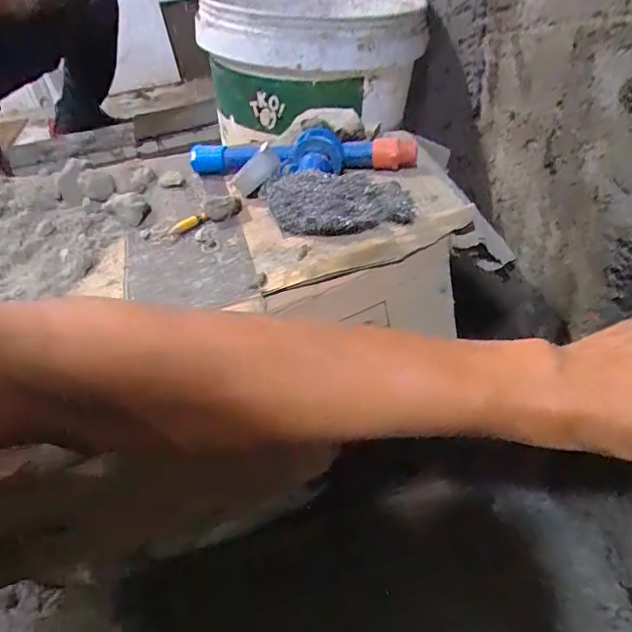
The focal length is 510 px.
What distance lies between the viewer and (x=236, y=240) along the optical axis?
404 mm

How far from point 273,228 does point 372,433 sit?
0.21 meters

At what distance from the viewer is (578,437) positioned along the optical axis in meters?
0.25

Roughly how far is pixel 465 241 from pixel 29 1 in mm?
1010

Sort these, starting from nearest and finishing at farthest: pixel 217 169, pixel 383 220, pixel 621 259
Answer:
pixel 621 259 < pixel 383 220 < pixel 217 169

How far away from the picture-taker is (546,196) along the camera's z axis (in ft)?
1.67

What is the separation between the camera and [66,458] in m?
0.31

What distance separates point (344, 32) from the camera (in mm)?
562

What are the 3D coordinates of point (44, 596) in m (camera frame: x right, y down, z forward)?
(-0.303, 0.313, 0.567)

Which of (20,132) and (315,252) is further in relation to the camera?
(20,132)

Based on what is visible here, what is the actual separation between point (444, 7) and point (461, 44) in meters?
0.06

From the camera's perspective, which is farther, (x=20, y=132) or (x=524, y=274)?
(x=20, y=132)

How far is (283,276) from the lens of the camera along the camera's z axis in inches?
13.90

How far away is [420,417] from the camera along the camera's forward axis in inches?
9.73

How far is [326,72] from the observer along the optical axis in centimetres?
58.8

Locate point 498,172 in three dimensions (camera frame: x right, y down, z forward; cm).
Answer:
(21.5, -16.8, 59.6)

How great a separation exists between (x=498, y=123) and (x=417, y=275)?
0.30 m

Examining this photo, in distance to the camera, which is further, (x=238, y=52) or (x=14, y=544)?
(x=238, y=52)

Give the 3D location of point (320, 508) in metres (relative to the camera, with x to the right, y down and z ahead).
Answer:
(0.005, 0.223, 0.590)

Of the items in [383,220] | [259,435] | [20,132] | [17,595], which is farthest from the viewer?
[20,132]

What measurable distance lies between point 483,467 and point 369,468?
0.425ft

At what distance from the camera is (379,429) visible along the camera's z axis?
0.25 metres

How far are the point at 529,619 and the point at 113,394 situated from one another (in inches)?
18.54
